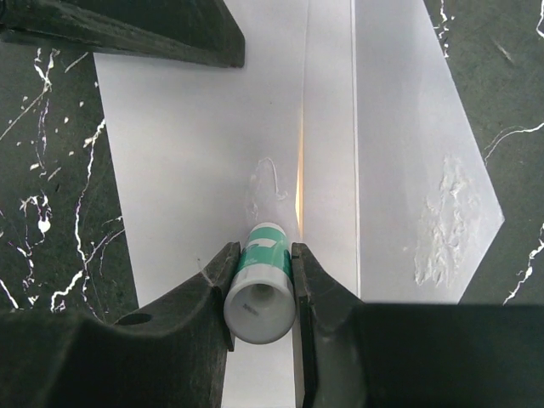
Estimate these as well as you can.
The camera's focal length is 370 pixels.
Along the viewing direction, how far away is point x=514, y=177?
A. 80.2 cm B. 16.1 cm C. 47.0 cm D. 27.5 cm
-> B. 16.1 cm
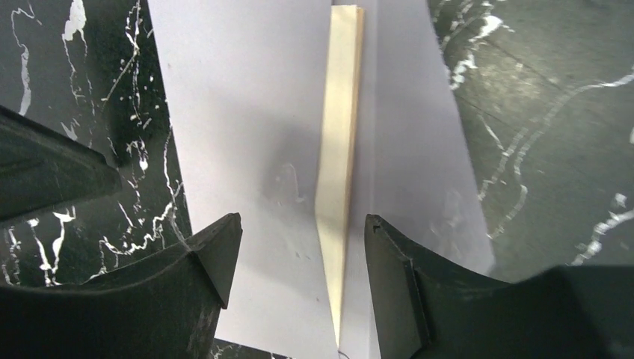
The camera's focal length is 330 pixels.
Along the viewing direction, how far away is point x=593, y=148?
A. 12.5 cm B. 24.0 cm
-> A. 12.5 cm
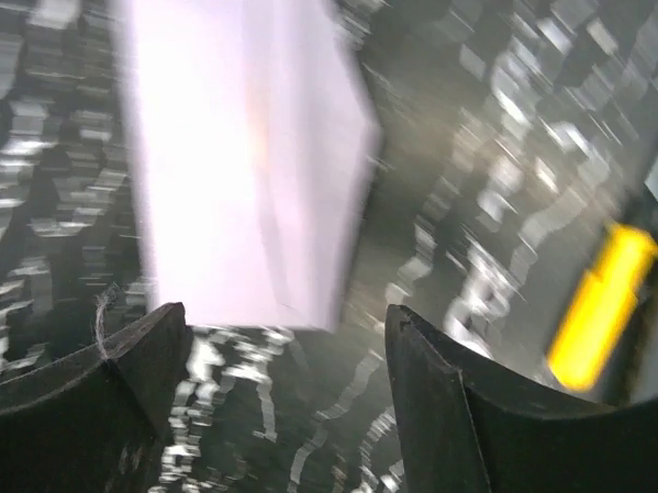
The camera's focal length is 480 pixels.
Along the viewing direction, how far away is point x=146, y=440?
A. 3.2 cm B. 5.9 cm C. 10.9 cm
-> C. 10.9 cm
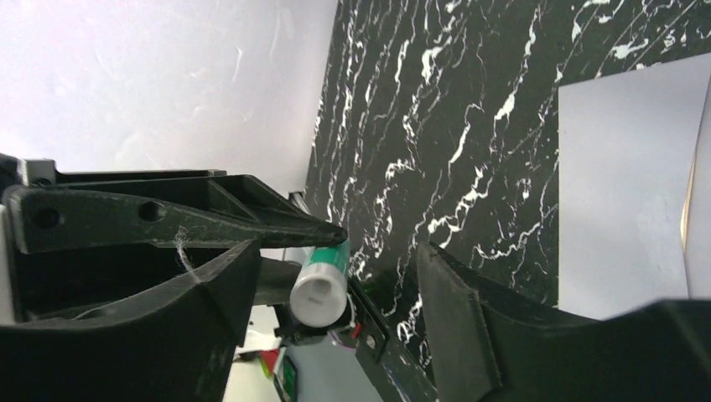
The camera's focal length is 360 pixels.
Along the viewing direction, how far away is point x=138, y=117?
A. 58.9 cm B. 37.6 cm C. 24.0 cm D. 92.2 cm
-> A. 58.9 cm
